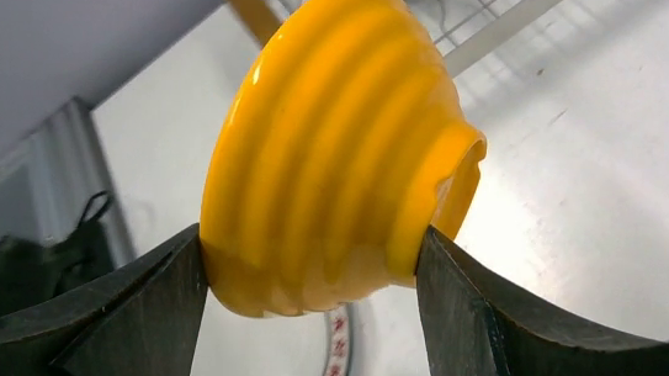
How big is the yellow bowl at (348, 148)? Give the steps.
True size ≈ 10.1 cm
Opposite edges: (284, 315), (409, 13)
Apparent size = sqrt((409 - 284)^2 + (315 - 13)^2) = 327 px
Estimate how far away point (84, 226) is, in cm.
51.2
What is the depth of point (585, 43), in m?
0.39
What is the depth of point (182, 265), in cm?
12.1
